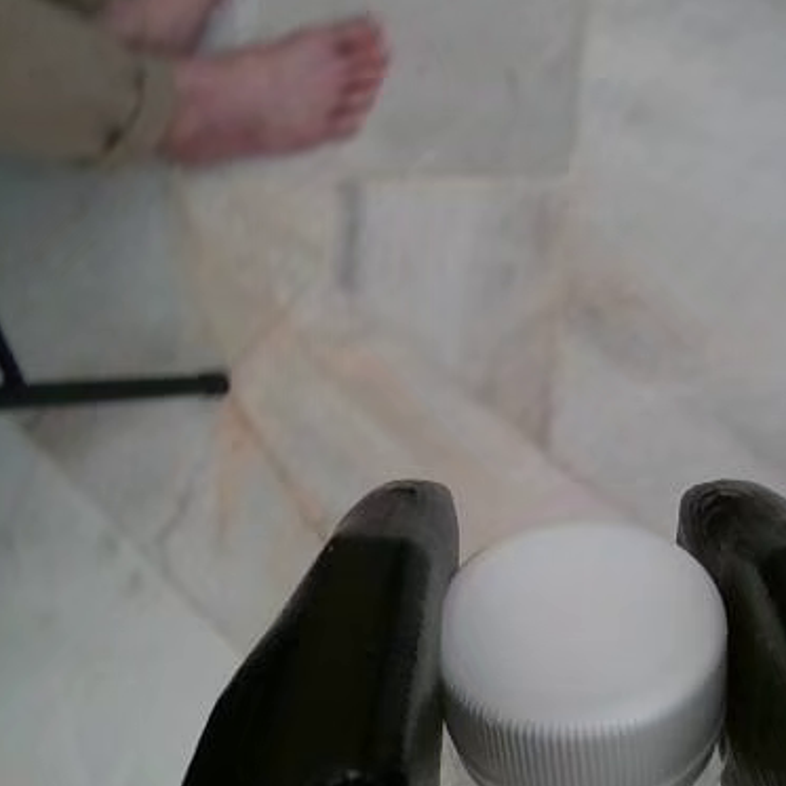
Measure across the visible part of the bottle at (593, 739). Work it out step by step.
True size ≈ 2.4 cm
Edge pixels: (449, 739), (717, 739)
Size in the image = 717 − 449 = 268 px
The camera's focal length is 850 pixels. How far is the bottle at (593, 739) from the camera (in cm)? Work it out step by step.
Distance = focal length × true size ÷ size in the image = 850 × 2.4 ÷ 268 = 7.6 cm
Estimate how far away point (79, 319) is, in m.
0.864
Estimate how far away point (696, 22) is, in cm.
64.7
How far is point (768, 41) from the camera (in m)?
0.629
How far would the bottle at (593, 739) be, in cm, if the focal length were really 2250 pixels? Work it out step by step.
Distance = focal length × true size ÷ size in the image = 2250 × 2.4 ÷ 268 = 20.1 cm
